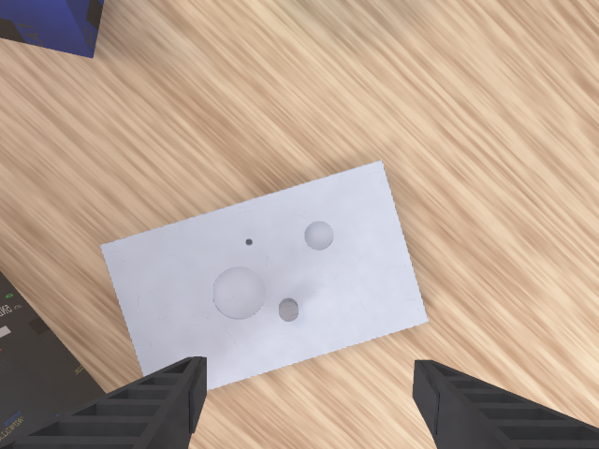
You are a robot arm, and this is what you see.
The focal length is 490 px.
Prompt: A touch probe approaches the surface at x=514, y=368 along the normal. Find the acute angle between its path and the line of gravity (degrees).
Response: 0 deg

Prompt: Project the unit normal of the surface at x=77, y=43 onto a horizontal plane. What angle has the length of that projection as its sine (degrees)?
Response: 69 deg

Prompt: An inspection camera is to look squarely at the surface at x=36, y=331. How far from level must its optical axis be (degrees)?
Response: 0 deg

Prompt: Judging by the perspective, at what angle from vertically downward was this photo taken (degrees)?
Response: 4 deg

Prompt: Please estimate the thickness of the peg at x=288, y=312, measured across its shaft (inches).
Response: 0.5 inches

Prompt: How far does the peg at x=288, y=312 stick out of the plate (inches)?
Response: 0.5 inches

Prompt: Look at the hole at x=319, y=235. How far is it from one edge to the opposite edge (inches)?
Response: 0.7 inches

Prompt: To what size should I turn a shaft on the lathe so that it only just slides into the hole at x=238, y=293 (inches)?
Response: 1.3 inches

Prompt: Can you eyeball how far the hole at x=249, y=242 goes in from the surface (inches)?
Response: 0.2 inches

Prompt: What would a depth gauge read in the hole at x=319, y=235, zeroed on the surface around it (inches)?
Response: 0.2 inches

